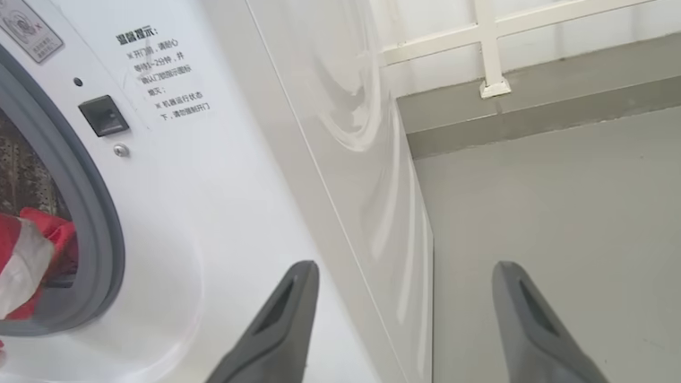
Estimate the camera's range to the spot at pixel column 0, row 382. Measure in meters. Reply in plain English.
That's 0.472 m.
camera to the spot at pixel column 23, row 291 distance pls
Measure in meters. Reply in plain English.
That's 0.339 m.
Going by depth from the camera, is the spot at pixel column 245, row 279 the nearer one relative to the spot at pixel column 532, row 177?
Yes.
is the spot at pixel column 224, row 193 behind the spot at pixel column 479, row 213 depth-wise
No.
